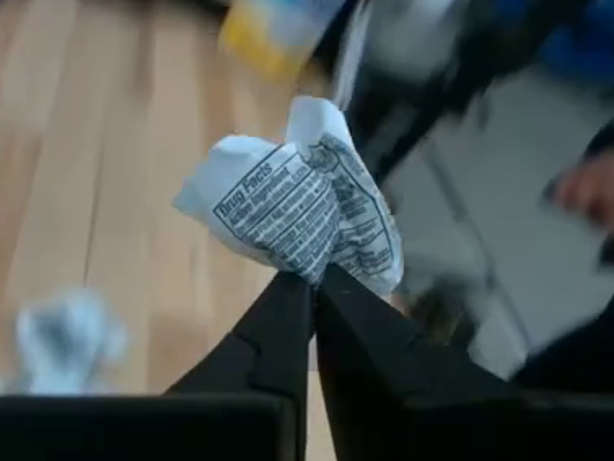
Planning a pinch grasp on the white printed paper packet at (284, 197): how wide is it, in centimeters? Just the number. 3.1
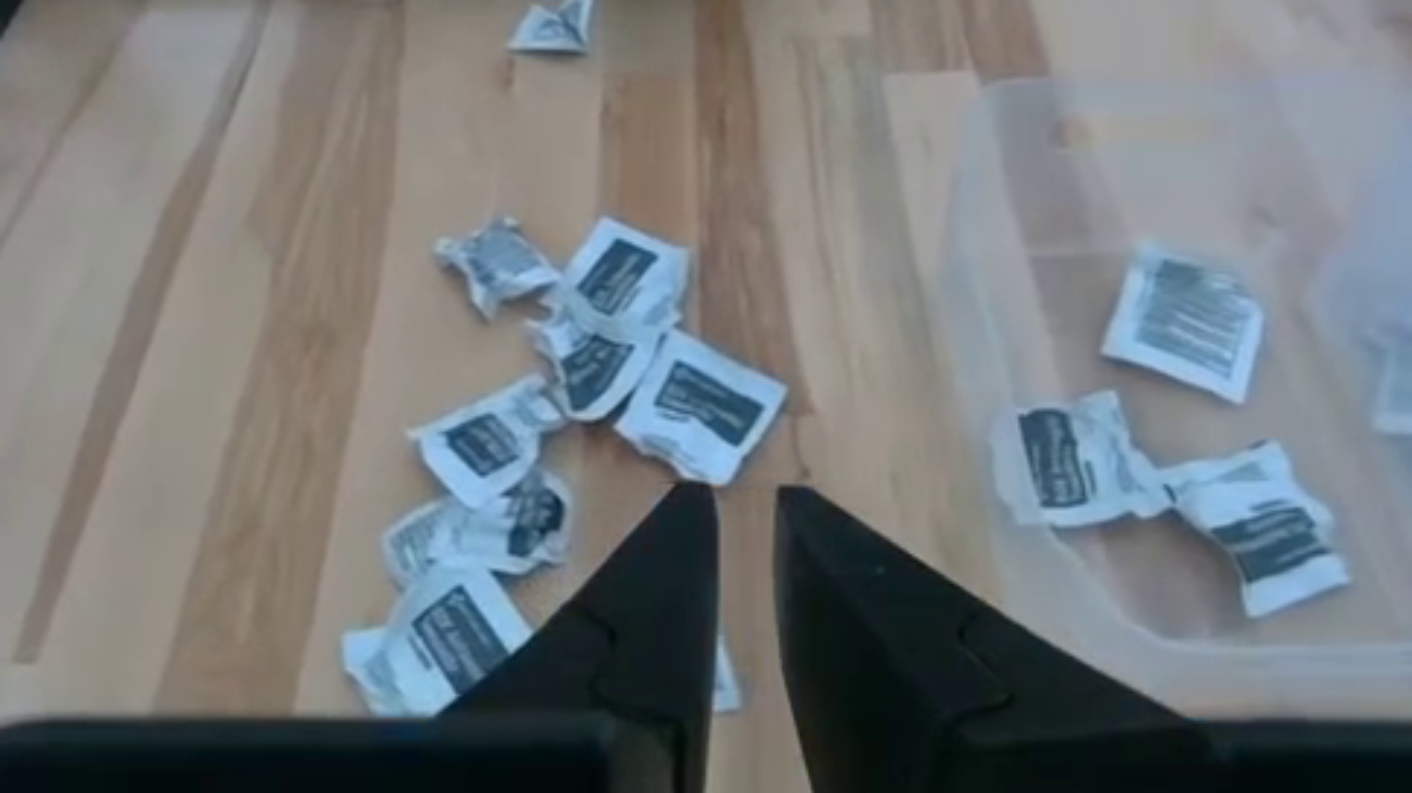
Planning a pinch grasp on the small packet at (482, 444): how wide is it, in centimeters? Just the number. 5.0
